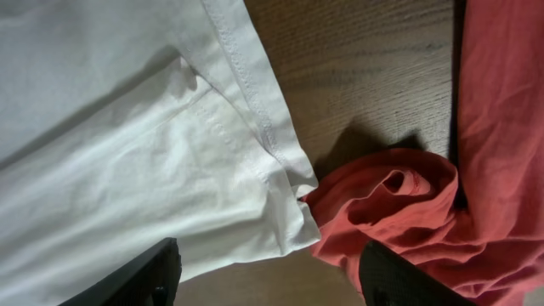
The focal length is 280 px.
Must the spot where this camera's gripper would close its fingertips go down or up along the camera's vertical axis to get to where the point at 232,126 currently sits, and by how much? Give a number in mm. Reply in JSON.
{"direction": "up", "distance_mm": 52}

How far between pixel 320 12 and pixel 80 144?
0.18 metres

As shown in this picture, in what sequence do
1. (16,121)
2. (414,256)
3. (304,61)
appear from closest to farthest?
(304,61)
(16,121)
(414,256)

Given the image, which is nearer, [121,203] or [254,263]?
[121,203]

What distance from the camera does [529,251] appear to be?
198mm

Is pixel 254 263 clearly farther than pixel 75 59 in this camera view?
Yes

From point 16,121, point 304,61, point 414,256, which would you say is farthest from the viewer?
point 414,256

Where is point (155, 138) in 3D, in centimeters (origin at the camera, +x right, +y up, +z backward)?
(-7.8, 0.9, -18.9)

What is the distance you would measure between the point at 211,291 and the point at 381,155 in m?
0.21

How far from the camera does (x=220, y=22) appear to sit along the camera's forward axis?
0.15 metres

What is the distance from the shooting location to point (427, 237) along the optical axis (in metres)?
0.21

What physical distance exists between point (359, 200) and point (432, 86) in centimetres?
9.0

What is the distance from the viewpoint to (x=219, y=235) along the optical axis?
23.3 centimetres

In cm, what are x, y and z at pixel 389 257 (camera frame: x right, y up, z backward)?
(3.4, -3.0, -7.6)

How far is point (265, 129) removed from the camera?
0.601ft

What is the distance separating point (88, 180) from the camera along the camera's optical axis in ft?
0.69

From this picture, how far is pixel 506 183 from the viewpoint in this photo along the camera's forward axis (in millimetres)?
173

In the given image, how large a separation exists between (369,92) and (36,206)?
0.27 metres

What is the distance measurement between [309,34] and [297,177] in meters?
0.10

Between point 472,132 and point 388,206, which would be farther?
point 388,206

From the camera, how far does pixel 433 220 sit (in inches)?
7.43

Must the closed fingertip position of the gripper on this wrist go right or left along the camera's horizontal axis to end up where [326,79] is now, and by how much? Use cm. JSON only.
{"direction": "right", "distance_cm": 3.4}

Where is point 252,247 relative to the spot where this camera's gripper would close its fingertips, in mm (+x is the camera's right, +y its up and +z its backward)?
(-14, -45, -136)

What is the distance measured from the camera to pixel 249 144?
0.19 meters

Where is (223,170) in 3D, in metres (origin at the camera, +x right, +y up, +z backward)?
(-0.033, -0.013, -0.199)

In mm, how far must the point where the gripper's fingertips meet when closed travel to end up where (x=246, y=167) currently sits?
107

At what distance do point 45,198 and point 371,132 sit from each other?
0.844ft
